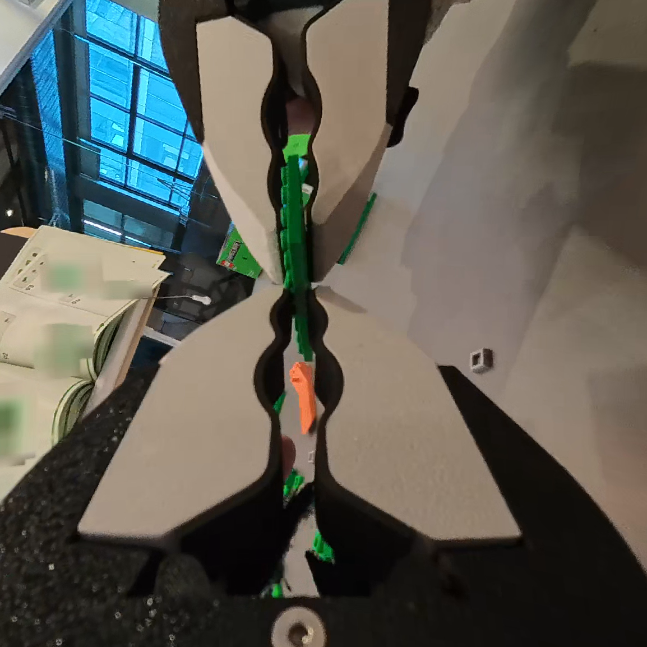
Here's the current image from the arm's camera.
### Who's closer to the camera, pixel (54, 5) or pixel (230, 169)?
Pixel (230, 169).

### dist pixel (258, 394) to pixel (586, 452)? A rough figure will do. Spell it out.
Ten centimetres.

### What is the true 3D distance from pixel (394, 490) to pixel (230, 169)? A rough figure will do. Spell it out.
Twelve centimetres.

### If I drew a straight line from pixel (133, 465) to pixel (370, 462), how long would it be? A rough figure will do. Spell it out.
Four centimetres.

### Between pixel (586, 452) and pixel (133, 465), what's closest to the camera?
Pixel (133, 465).

